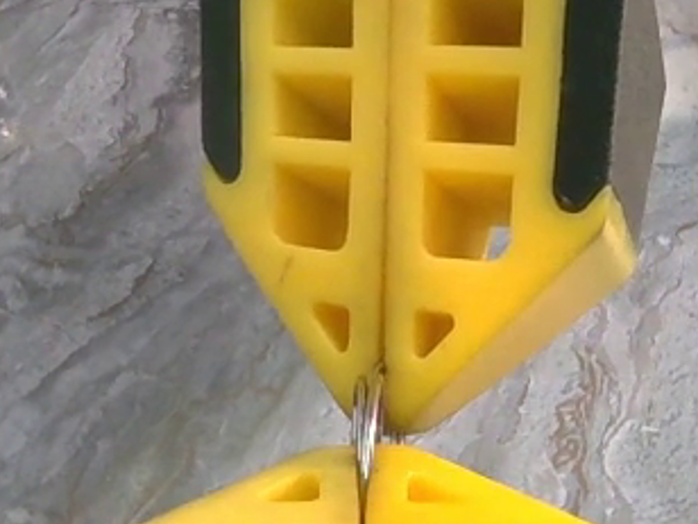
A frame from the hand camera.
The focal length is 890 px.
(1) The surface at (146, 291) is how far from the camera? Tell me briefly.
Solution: The surface at (146, 291) sits about 384 mm away.
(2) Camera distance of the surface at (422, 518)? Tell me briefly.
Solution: Close to 77 mm.
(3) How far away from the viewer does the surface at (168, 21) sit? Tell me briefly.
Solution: I'd estimate 543 mm.
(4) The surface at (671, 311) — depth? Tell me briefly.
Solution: I'd estimate 342 mm.
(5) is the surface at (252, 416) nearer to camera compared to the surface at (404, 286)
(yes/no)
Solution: No
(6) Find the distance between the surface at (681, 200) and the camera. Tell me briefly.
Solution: The depth is 382 mm.
